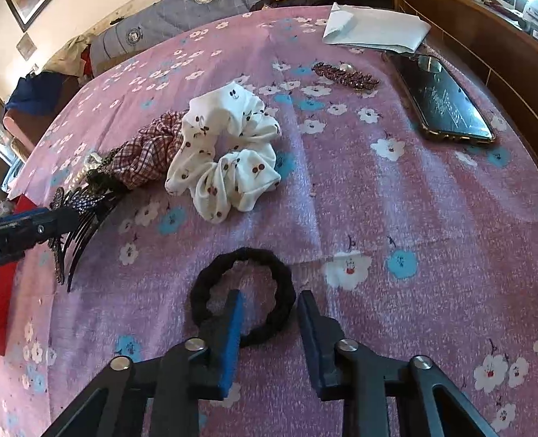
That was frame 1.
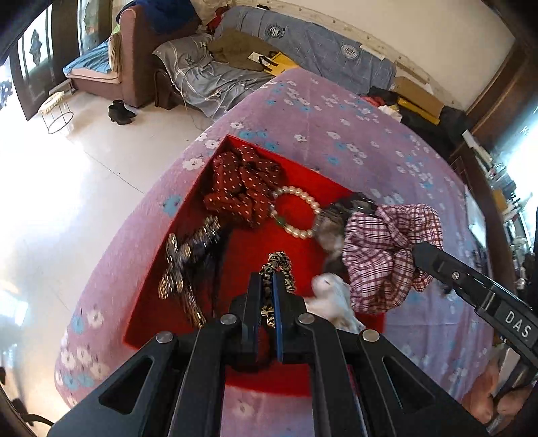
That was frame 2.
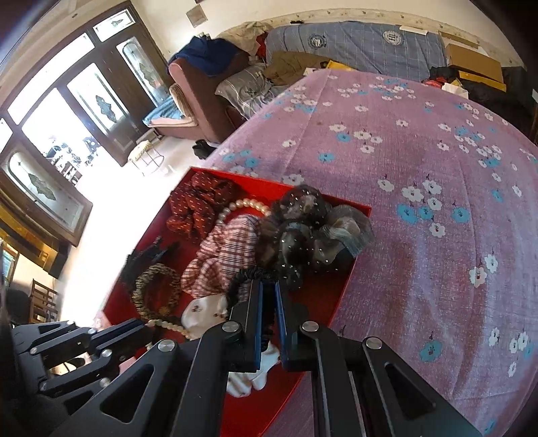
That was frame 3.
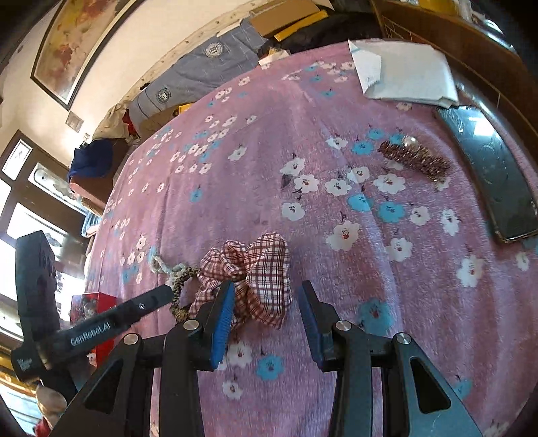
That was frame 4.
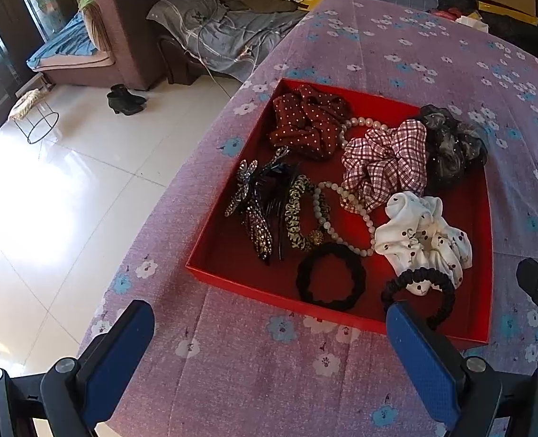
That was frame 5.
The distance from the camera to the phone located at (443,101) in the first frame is seven inches.
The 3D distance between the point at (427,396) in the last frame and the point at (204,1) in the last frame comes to seventy-one inches.
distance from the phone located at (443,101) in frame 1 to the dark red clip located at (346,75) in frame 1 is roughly four inches
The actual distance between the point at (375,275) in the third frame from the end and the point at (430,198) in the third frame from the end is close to five inches.
